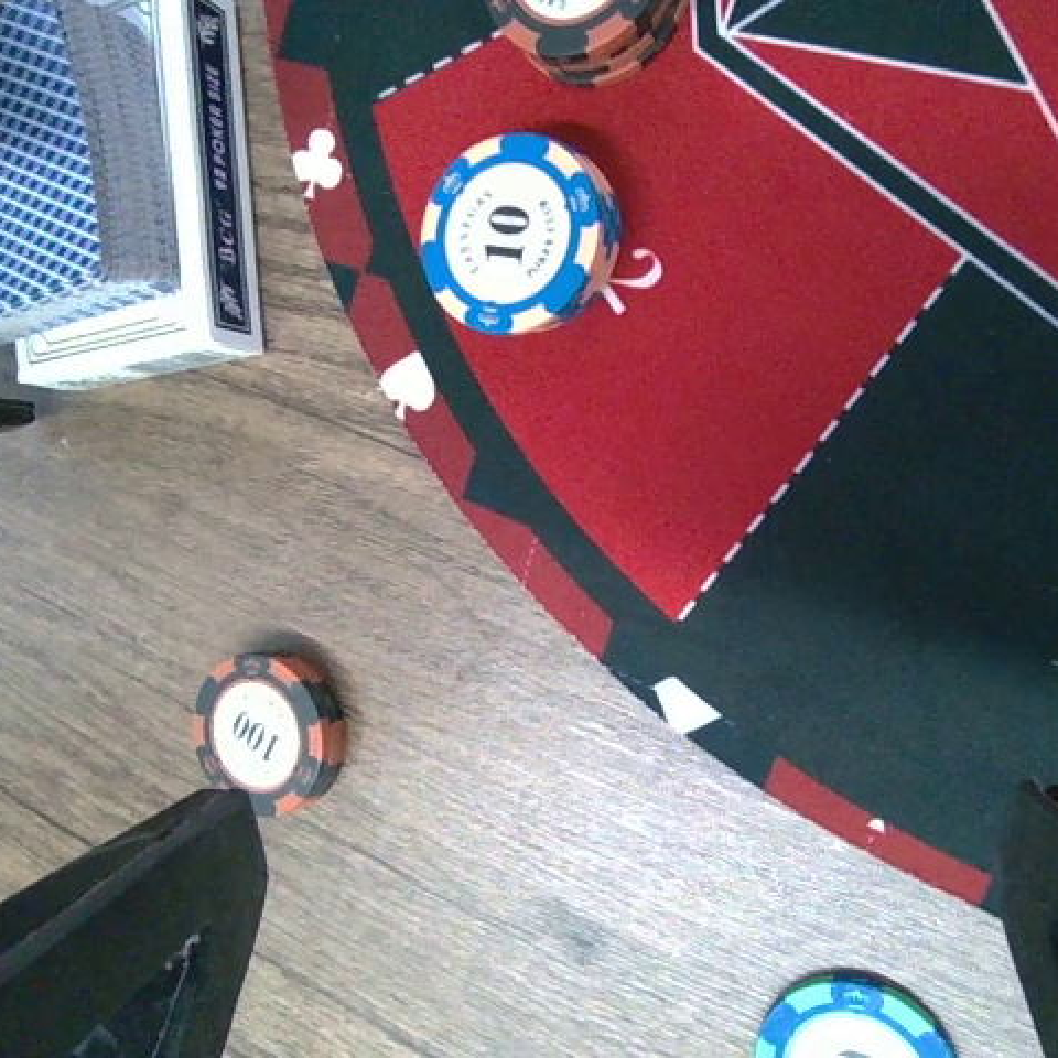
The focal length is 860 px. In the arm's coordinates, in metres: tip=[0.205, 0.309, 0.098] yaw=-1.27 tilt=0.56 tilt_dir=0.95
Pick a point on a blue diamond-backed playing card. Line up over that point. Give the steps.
Blue diamond-backed playing card: at (42, 225)
Spot straight below the gripper: (772, 702)
Offset right in the picture ~ -0.149 m
Offset up in the picture ~ 0.100 m
Picture right, in the arm's axes = (cos(yaw), sin(yaw)) = (cos(-1.27), sin(-1.27)) = (0.296, -0.955)
Picture up, in the arm's axes = (-sin(yaw), cos(yaw)) = (0.955, 0.296)
Move = offset right * picture right + offset up * picture up = -0.149 * (0.296, -0.955) + 0.100 * (0.955, 0.296) = (0.051, 0.172) m
Target = tip + move = (0.205, 0.309) + (0.051, 0.172) = (0.256, 0.481) m
Distance to move = sqrt(0.051**2 + 0.172**2) = 0.179 m
Lined up already (within 0.02 m)? 0.179 >= 0.02, so no
